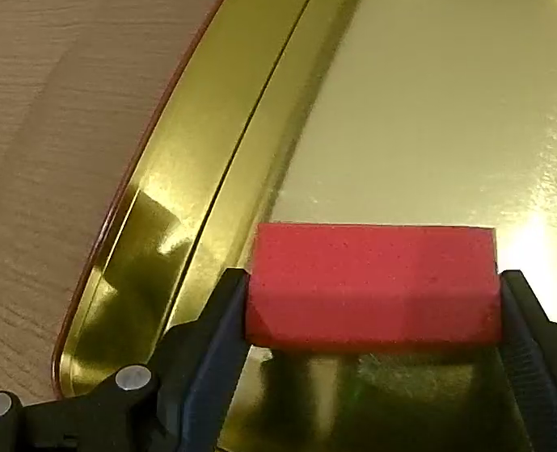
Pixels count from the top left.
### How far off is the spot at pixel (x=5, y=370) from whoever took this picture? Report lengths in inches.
6.4 in

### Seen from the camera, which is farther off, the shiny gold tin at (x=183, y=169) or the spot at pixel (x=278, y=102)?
The spot at pixel (x=278, y=102)

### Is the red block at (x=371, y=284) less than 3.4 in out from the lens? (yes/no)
No

